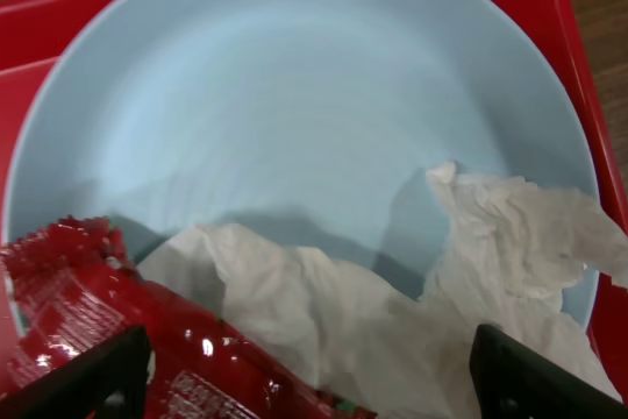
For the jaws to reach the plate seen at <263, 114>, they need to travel 18 mm to the left, 43 mm up and 67 mm forward.
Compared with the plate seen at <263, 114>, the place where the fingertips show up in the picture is lower.
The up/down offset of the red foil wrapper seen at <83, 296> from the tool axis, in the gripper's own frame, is 12 mm up.
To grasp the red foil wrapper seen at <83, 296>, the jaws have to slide left.
